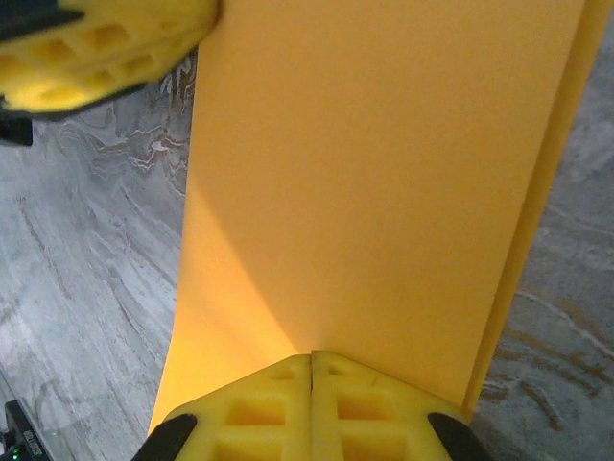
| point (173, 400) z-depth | 154mm. |
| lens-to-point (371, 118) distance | 77mm. |
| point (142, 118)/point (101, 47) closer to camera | Point (101, 47). |
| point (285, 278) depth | 100mm. |
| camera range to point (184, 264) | 134mm. |
